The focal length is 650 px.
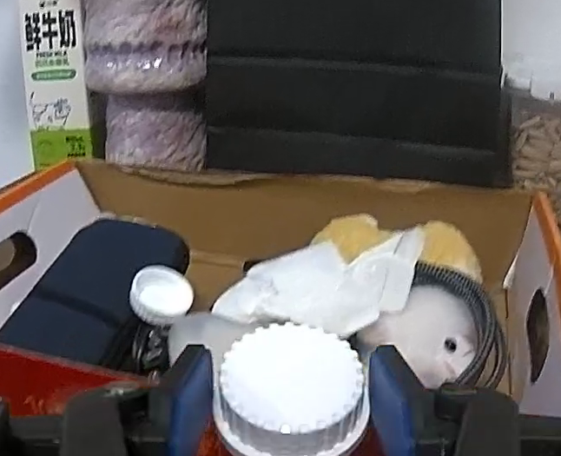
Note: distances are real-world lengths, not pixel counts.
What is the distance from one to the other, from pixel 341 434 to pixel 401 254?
0.583ft

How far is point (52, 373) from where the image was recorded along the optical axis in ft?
0.738

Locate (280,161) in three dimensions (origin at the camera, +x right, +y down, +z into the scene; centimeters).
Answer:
(0.0, -5.8, 56.4)

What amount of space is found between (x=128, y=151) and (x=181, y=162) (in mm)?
54

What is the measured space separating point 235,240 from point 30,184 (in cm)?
14.6

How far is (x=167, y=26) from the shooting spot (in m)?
0.557

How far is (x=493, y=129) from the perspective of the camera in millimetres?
490

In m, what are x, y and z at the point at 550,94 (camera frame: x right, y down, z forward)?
(0.209, -0.103, 0.463)

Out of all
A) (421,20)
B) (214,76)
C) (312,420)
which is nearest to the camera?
(312,420)

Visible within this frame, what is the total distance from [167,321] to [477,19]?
33.0 cm

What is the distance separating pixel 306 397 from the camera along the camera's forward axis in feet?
0.456

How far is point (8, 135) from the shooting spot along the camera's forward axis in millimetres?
808

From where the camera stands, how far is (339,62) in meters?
0.520

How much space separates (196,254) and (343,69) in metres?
0.196

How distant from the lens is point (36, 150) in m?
0.664

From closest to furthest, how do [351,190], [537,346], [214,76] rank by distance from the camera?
[537,346] < [351,190] < [214,76]

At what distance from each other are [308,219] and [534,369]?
0.191 metres

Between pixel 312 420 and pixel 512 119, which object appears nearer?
pixel 312 420

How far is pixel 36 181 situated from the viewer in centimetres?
41.5

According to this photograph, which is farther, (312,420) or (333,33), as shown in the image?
(333,33)

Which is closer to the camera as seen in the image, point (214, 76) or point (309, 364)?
point (309, 364)

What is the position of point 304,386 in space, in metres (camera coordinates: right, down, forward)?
(0.005, 0.035, 0.142)

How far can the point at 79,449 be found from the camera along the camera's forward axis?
0.078 meters
